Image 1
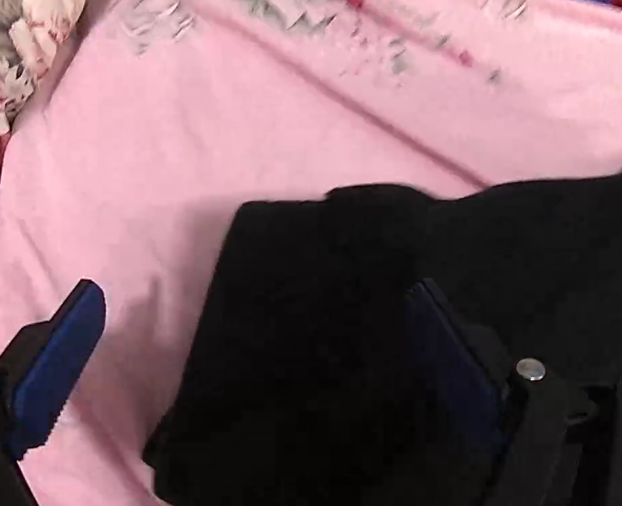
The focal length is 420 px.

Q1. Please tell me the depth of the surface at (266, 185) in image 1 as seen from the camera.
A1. 209 mm.

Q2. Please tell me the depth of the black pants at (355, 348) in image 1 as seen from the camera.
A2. 142 mm.

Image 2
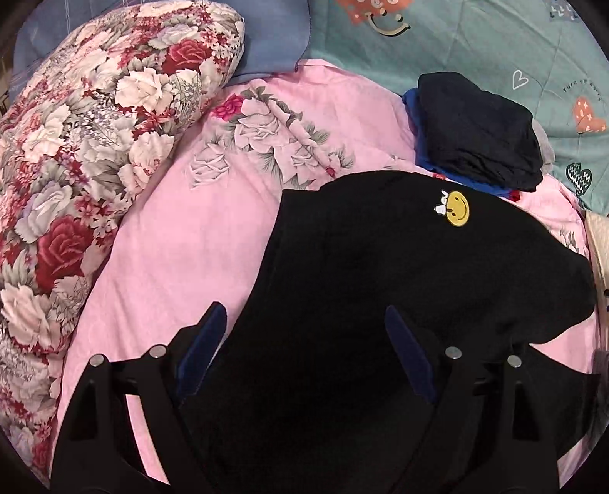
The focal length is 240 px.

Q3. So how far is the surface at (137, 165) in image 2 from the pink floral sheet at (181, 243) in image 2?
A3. 106 mm.

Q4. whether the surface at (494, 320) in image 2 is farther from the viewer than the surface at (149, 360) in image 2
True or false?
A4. True.

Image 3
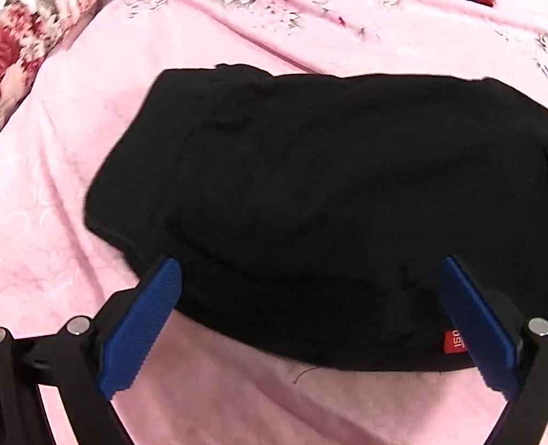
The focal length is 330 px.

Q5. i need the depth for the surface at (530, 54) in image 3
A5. 317 mm.

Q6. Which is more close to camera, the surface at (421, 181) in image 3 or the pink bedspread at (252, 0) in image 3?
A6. The surface at (421, 181) in image 3.

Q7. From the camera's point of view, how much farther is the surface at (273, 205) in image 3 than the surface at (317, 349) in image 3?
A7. 22 mm.

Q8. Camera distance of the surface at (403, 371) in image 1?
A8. 140 mm.

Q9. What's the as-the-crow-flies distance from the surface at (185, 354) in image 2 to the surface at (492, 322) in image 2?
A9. 260 mm.

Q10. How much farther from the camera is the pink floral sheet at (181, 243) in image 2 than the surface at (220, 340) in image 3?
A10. 67 mm.

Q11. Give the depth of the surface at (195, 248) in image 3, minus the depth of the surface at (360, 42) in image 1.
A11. -110 mm.

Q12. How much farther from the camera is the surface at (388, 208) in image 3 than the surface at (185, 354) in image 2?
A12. 101 mm.

